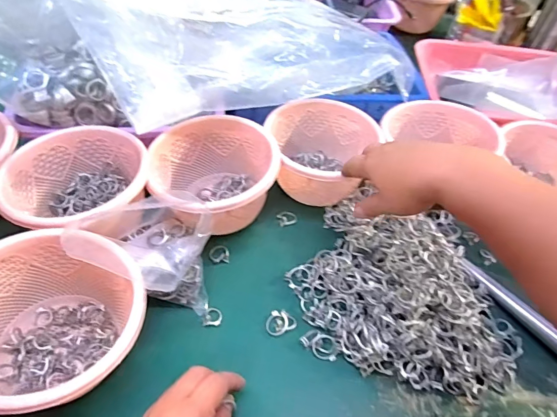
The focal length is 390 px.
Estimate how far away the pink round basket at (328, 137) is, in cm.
52.0
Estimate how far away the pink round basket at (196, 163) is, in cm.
47.3
